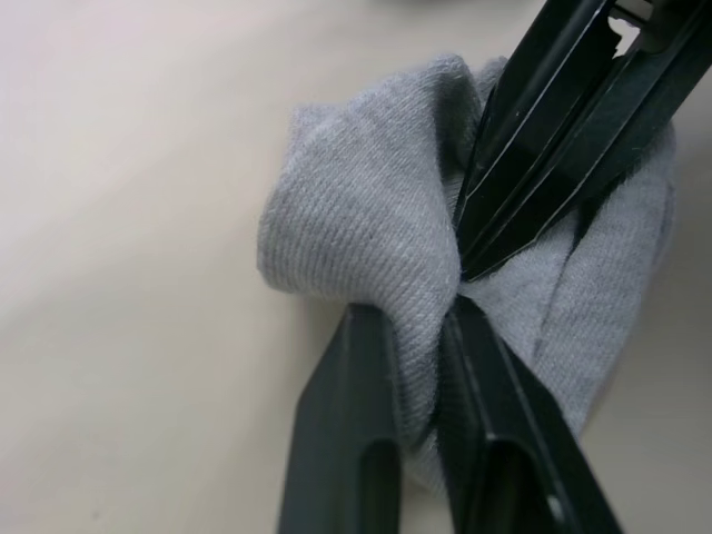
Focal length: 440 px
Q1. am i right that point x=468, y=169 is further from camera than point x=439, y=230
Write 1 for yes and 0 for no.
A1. 1

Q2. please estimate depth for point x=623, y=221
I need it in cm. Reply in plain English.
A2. Estimated at 9.6 cm.

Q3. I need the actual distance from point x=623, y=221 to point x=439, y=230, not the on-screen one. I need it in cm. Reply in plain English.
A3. Straight line: 4.5 cm.

